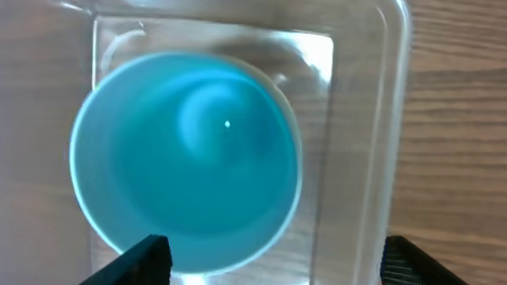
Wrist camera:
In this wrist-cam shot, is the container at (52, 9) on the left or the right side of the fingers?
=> It's left for the container at (52, 9).
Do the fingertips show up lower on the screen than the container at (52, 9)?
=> Yes.
